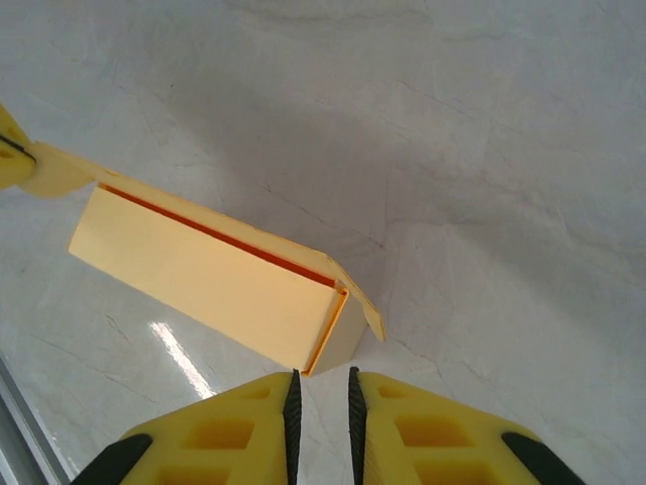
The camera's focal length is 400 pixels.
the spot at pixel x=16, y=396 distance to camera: 32 cm
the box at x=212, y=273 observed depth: 18 cm
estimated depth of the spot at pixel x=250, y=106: 33 cm
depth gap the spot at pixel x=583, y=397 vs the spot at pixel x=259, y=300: 5 cm
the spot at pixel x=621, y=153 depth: 25 cm
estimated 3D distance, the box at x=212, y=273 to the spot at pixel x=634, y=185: 26 cm
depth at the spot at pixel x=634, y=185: 24 cm
